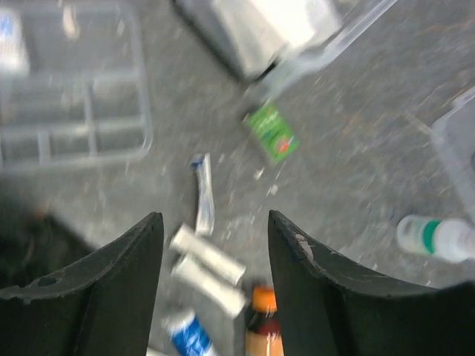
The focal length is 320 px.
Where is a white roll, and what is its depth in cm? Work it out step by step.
Pixel: (188, 244)
Opposite edges: (176, 234), (241, 277)
Apparent size = sqrt((241 - 176)^2 + (277 - 234)^2) = 78 px
True size ≈ 8.4 cm
Distance = focal length * true size / apparent size = 320 * 8.4 / 78 = 34.5 cm
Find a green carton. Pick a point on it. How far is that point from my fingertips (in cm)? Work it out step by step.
Where the fingertips would meet: pixel (214, 219), depth ≈ 14.9 cm
Green carton: pixel (273, 133), depth ≈ 34.6 cm
Forward = object depth - fingertip depth = 34.6 - 14.9 = 19.7 cm
Right of the fingertips ≈ 6.1 cm
Down from the fingertips ≈ -6.7 cm
Total distance = sqrt(forward^2 + right^2 + down^2) = sqrt(19.7^2 + 6.1^2 + (-6.7)^2) = 21.7 cm
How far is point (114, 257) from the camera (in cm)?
9.1
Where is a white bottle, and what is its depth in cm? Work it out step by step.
Pixel: (446, 239)
Opposite edges: (448, 261), (453, 218)
Apparent size = sqrt((453 - 448)^2 + (261 - 218)^2) = 43 px
True size ≈ 4.6 cm
Distance = focal length * true size / apparent size = 320 * 4.6 / 43 = 34.2 cm
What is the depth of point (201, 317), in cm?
34.1
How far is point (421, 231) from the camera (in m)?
0.355
